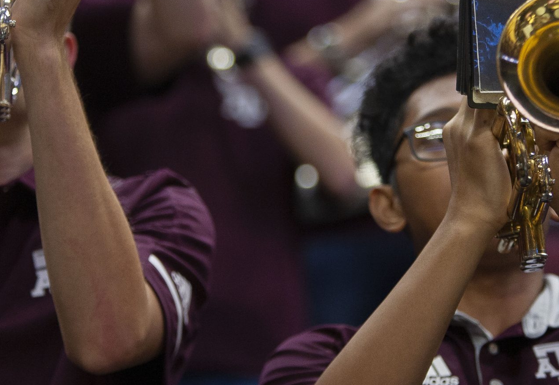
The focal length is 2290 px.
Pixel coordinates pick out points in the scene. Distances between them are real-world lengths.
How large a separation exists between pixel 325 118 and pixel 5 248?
2599 mm

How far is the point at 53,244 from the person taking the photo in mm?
3451

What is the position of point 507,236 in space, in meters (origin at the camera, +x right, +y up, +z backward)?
(0.34, -0.07, -3.43)

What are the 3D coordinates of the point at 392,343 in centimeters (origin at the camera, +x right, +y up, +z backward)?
(16, -22, -327)

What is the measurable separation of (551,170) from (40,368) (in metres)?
0.99

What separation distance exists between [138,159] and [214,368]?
726 mm

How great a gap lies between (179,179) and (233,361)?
4.19 ft

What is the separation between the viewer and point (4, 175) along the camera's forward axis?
4110 mm

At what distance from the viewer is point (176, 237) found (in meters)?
4.02

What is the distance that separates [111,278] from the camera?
11.4ft

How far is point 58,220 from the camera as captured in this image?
344 cm

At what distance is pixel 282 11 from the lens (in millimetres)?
7684

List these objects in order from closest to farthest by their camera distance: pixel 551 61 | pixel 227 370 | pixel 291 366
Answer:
pixel 551 61 < pixel 291 366 < pixel 227 370

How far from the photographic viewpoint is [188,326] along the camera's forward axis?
3.98 meters

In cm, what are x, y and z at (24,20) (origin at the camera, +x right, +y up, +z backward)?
(-38, 26, -344)

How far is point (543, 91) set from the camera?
10.5 feet

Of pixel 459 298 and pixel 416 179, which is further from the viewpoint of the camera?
pixel 416 179

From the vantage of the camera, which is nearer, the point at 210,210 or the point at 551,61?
the point at 551,61

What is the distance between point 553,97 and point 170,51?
2.87 metres

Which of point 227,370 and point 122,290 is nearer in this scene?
point 122,290

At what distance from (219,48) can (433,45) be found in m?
2.03

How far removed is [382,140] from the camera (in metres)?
4.50

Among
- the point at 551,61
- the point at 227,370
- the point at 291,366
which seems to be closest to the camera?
the point at 551,61
